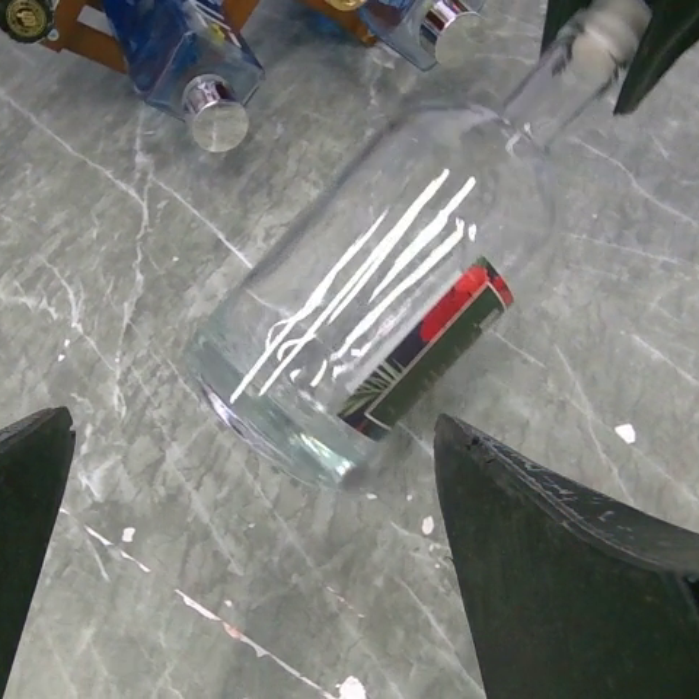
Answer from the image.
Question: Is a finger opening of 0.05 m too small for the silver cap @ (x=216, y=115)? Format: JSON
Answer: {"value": false}

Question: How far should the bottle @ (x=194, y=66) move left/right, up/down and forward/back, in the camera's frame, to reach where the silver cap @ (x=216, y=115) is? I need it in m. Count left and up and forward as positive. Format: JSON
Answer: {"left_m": -0.014, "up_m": -0.033, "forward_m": -0.009}

